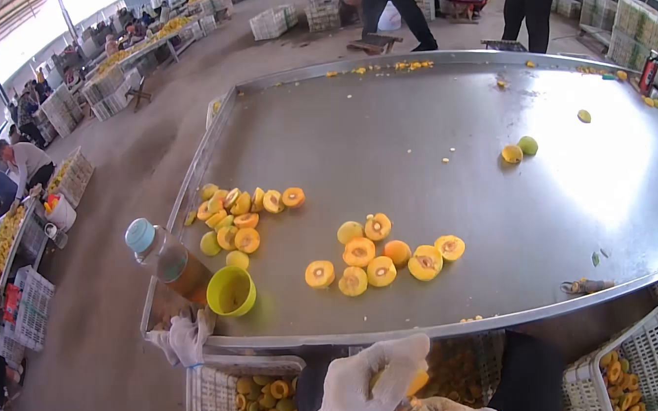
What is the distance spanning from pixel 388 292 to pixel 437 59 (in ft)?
3.321

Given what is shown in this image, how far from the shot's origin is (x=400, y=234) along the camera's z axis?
2.137 ft

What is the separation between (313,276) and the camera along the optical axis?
61.3 cm

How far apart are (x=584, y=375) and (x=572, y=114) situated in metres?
0.903

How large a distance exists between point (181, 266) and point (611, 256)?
3.293 ft

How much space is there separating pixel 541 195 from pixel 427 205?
0.312 m

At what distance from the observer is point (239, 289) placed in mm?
644

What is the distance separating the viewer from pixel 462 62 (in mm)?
1102

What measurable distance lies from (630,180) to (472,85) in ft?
2.223

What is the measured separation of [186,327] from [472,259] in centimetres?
63.8

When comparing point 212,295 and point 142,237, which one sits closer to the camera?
point 142,237

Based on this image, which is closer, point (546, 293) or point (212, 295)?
point (546, 293)

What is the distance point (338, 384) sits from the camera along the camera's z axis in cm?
23.5

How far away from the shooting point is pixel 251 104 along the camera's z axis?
3.889 feet

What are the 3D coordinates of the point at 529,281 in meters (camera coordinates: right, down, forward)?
(0.414, 0.156, 0.513)

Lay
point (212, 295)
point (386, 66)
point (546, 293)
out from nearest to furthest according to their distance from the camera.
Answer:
1. point (546, 293)
2. point (212, 295)
3. point (386, 66)

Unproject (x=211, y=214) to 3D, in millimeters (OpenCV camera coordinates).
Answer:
(-321, 20, 776)

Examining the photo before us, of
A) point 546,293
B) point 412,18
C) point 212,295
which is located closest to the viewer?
point 546,293

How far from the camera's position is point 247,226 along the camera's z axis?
741 millimetres

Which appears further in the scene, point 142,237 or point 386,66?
point 386,66

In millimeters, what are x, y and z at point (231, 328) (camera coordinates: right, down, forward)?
(-224, 267, 608)

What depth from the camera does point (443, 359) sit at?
767mm

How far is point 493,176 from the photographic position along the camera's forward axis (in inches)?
27.65
